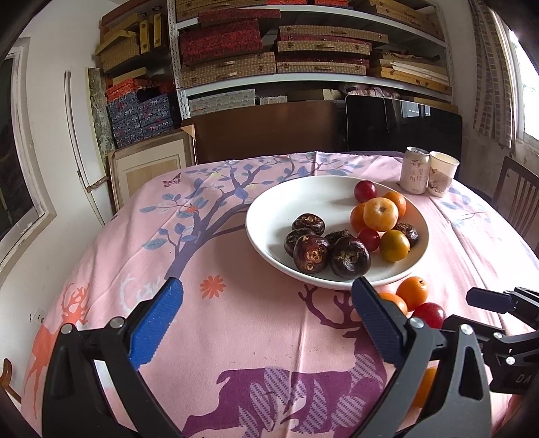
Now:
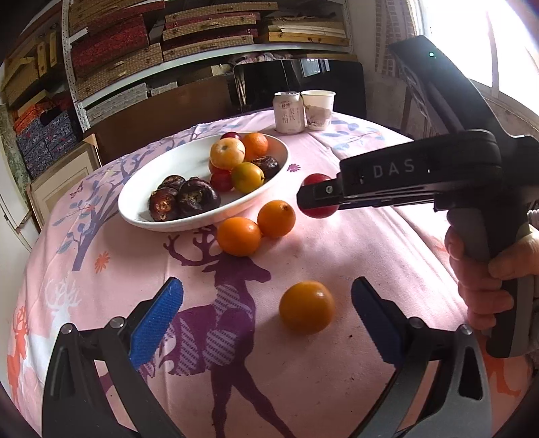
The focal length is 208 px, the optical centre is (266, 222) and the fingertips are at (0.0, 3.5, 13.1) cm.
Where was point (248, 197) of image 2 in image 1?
[404, 274]
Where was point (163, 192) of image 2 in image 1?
[315, 241]
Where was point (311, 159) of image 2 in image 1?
[435, 232]
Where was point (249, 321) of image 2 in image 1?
[379, 391]
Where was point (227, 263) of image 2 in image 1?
[367, 332]
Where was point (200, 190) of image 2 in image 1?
[358, 252]
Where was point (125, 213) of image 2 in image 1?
[257, 242]
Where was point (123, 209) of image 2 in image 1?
[253, 236]
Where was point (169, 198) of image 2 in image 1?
[322, 250]
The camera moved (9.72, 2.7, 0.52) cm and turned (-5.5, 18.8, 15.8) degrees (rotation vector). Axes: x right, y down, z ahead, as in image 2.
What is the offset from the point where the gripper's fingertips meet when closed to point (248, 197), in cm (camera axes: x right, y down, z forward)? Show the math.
Same point in image 1: (404, 274)
Lens distortion: too large to triangulate
Estimated depth: about 19.7 cm
Right of the camera = (x - centre x) * depth / focal length = (248 - 266) * 19.7 / 208 = -1.7 cm
Down from the camera = (y - centre y) * depth / focal length = (197 - 222) * 19.7 / 208 = -2.4 cm
From the fingertips = (right, down, depth) - fingertips = (-1.7, -2.4, 19.7) - (0.0, 3.5, 13.1) = (-1.7, -5.9, 6.6) cm
Between the fingers? no
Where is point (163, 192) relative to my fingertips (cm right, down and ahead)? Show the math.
Same point in image 1: (315, 241)
Lens distortion: too large to triangulate
Estimated depth: about 21.0 cm
Right of the camera: about -11.5 cm
Down from the camera: about -3.3 cm
From the fingertips = (right, down, depth) - fingertips = (-11.5, -3.3, 21.0) - (0.0, 3.5, 13.1) = (-11.5, -6.8, 7.9) cm
Between the fingers? no
